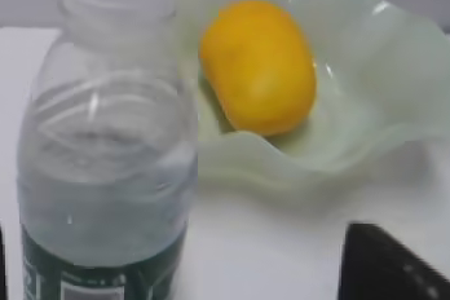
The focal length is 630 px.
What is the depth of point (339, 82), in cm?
40.8
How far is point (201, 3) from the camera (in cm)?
41.1
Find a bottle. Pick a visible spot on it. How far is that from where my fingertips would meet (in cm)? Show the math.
Where the fingertips would meet: at (168, 262), depth: about 12.0 cm
Bottle: at (109, 127), depth: about 18.2 cm
Ahead = object depth - fingertip depth = 18.2 - 12.0 = 6.2 cm
Right of the fingertips: about -1.6 cm
Down from the fingertips: about -2.2 cm
Total distance = sqrt(ahead^2 + right^2 + down^2) = sqrt(6.2^2 + (-1.6)^2 + (-2.2)^2) = 6.8 cm
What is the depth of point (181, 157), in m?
0.197
